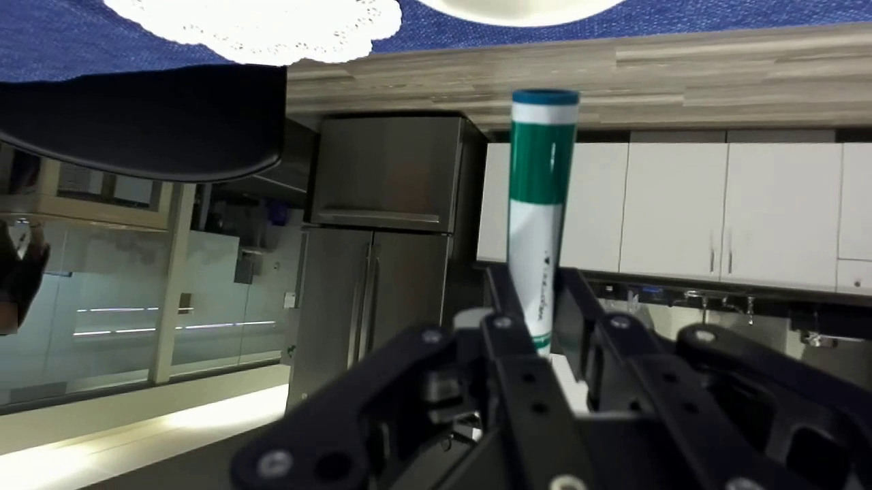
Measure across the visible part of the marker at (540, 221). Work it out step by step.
Actual size ≈ 1.7 cm
Opposite edges: (508, 220), (563, 223)
Apparent size = √((563 - 508)² + (223 - 220)²) = 55 px
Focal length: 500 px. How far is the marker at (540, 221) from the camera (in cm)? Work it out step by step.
Distance from the camera = focal length · actual size / apparent size = 500 · 1.7 / 55 = 15.5 cm
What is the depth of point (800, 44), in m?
1.763
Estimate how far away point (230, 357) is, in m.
5.565
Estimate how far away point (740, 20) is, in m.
0.339
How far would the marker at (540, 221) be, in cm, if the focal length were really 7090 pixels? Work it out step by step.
Distance from the camera = focal length · actual size / apparent size = 7090 · 1.7 / 55 = 219.1 cm
